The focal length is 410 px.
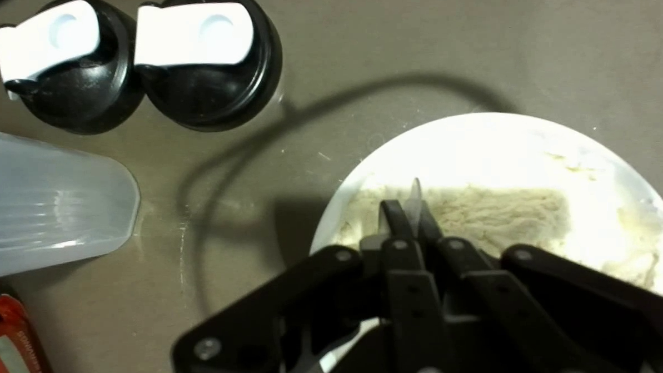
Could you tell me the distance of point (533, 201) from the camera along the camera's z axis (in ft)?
0.59

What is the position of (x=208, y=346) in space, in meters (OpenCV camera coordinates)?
(-0.026, 0.034, 0.085)

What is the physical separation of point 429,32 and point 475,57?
1.31 inches

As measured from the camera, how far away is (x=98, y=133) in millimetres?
296

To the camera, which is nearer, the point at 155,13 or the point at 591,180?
the point at 591,180

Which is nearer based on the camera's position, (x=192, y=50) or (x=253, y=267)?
(x=192, y=50)

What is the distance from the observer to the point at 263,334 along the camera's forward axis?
0.293 feet

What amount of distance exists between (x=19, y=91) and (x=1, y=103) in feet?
0.23

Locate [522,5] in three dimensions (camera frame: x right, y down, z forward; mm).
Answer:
(116, -111, 249)

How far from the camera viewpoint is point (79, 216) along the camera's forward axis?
24.5 centimetres

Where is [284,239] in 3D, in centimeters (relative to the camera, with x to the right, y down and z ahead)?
(-3.1, 3.5, 26.8)

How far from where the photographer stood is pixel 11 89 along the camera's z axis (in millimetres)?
265

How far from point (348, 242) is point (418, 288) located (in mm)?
96

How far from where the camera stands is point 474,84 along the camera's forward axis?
9.89 inches

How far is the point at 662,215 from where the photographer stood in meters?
0.17

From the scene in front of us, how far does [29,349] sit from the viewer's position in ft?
0.93

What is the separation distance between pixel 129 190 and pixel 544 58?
28.2 centimetres

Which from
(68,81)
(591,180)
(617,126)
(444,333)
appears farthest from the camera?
(68,81)

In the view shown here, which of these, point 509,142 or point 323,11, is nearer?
point 509,142

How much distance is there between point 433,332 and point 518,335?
0.02m

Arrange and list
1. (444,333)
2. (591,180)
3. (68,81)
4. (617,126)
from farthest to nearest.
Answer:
(68,81), (617,126), (591,180), (444,333)

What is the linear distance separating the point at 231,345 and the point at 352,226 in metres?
0.11

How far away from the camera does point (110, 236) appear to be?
10.74 inches
